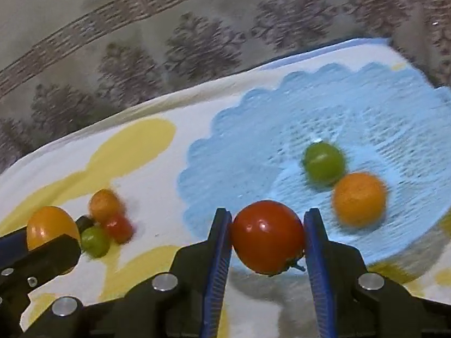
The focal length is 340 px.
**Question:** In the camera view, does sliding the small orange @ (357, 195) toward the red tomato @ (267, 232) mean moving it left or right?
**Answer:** Left.

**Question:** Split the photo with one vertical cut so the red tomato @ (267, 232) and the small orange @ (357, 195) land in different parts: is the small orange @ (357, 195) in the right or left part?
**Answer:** Right.

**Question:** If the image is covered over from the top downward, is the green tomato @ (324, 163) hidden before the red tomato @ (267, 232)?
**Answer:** Yes.

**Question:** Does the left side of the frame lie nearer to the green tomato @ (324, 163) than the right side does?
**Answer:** No.

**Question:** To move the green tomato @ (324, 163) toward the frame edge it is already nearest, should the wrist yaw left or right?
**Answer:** Left.

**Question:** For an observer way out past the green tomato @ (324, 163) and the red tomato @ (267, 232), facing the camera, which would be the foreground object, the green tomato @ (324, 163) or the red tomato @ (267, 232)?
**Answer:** The green tomato.

